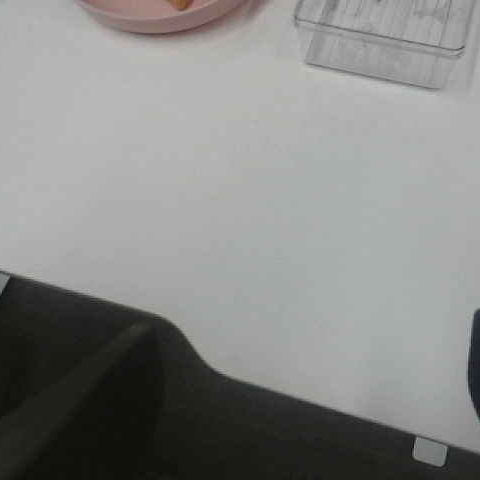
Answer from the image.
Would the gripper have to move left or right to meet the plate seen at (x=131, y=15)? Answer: Left.
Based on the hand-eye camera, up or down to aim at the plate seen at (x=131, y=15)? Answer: Up.
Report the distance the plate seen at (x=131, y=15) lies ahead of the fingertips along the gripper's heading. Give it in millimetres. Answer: 387 millimeters.
